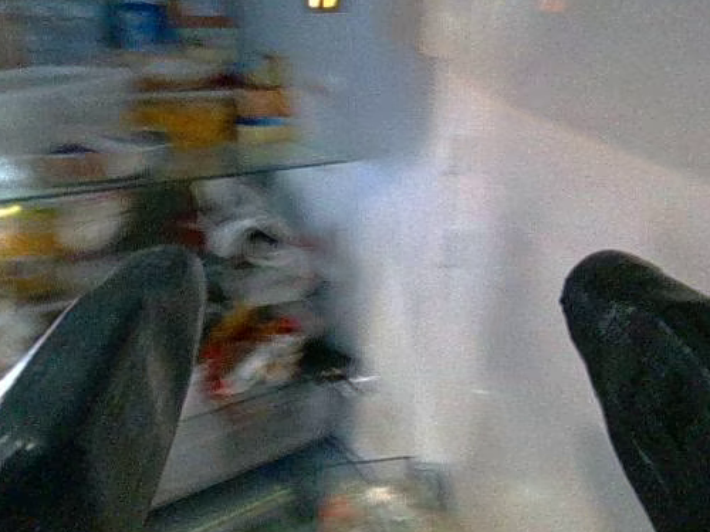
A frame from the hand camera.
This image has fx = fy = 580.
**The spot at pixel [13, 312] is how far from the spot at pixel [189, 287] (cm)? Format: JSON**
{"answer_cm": 46}

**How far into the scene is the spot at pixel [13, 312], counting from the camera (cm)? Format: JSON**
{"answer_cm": 47}

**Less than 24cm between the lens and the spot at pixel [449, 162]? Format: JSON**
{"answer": false}

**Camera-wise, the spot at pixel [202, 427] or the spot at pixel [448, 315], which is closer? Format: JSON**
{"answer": "spot at pixel [448, 315]"}

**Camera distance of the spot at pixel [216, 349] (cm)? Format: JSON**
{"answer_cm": 60}

